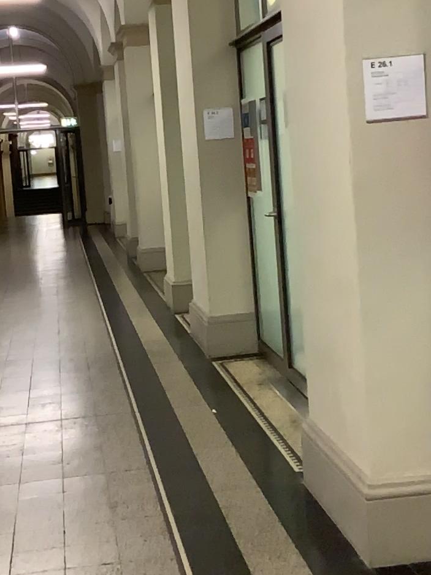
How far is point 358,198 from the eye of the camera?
3325mm

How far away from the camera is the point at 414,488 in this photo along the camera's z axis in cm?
349

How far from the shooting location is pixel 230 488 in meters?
4.23

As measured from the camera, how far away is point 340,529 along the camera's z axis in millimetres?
3697

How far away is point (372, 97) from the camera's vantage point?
329 centimetres

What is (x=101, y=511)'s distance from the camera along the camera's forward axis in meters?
4.03

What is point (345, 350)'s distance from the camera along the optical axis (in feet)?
11.3

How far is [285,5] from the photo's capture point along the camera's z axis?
12.3ft
